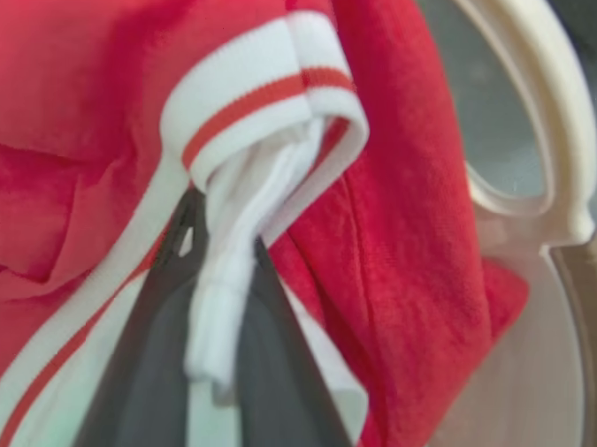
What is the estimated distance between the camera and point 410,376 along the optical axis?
4.50 inches

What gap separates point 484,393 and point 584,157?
0.244 ft

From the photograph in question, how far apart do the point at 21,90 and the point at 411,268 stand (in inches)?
3.80

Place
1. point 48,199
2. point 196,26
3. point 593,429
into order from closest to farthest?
1. point 196,26
2. point 48,199
3. point 593,429

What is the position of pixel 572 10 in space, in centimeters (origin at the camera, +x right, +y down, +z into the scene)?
(16.9, -13.3, 29.2)

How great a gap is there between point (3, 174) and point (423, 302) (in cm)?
10.6

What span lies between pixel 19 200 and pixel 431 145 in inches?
3.82

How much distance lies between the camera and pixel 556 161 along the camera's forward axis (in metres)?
0.106

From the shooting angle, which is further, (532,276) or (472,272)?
(532,276)

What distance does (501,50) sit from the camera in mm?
96

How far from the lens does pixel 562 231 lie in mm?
118

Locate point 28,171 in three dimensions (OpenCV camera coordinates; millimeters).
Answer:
(-67, -12, 97)

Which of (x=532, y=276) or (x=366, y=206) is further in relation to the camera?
(x=532, y=276)

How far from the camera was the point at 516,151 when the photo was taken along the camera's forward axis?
11.2cm

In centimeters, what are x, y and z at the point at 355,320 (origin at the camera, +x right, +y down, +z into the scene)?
(1.3, 2.2, 10.9)

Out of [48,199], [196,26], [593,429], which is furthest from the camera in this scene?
[593,429]

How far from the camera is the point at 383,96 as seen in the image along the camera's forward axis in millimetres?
92

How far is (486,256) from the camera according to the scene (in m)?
0.134

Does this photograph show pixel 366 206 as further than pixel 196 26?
Yes

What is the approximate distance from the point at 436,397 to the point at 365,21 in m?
0.090

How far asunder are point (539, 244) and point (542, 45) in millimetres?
53

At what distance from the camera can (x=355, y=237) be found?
0.341ft

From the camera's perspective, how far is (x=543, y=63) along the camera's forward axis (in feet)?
0.305
